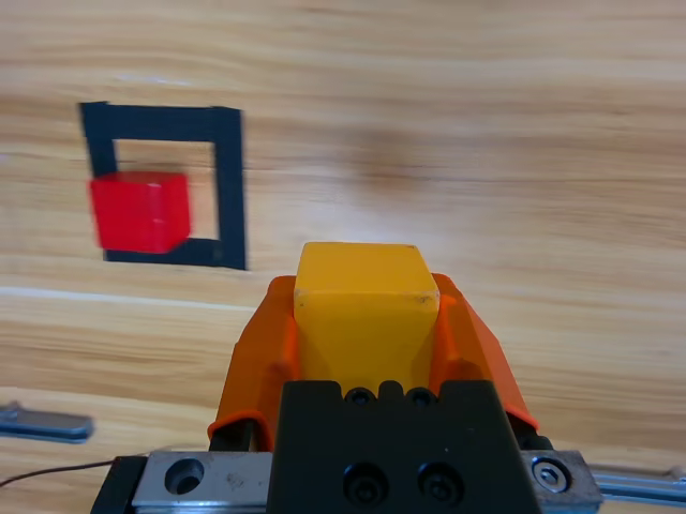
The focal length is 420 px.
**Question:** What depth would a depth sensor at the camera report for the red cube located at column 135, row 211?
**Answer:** ~9.2 inches.

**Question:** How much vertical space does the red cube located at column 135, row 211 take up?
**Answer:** ~1.5 inches.

